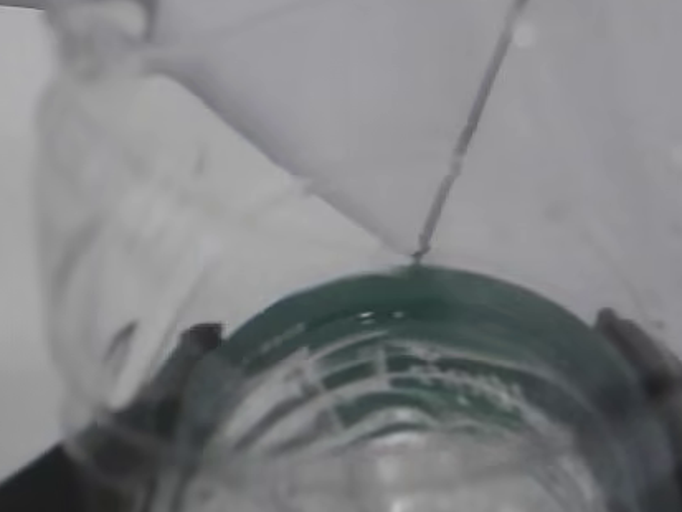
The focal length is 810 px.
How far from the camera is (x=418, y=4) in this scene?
0.34 metres

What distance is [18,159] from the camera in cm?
48.4

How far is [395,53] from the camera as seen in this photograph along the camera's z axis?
1.135 ft

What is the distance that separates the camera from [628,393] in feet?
0.34

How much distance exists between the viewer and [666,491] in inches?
3.57

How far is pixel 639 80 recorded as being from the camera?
0.32 metres

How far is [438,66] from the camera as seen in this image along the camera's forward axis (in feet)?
1.12

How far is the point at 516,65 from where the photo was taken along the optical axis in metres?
0.33

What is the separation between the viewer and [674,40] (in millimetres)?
307
